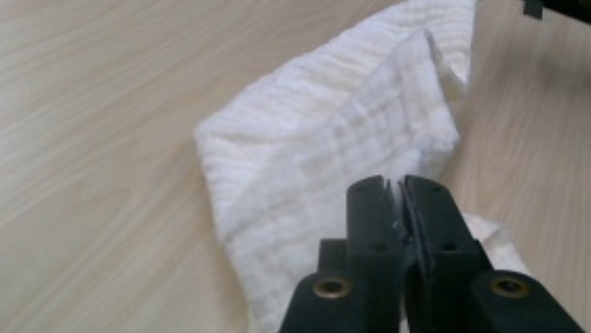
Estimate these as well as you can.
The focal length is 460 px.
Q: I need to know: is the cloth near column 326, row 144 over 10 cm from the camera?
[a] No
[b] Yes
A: b
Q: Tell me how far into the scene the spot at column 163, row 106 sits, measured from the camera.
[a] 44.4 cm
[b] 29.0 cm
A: b
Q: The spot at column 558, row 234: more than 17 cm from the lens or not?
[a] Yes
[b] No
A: a
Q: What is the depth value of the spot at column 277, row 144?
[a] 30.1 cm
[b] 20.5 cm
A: b
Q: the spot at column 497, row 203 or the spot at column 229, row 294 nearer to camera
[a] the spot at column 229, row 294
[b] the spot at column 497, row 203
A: a
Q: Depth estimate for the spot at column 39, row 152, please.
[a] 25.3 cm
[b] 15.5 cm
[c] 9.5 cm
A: a
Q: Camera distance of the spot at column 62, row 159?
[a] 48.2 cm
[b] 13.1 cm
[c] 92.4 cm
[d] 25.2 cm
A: d
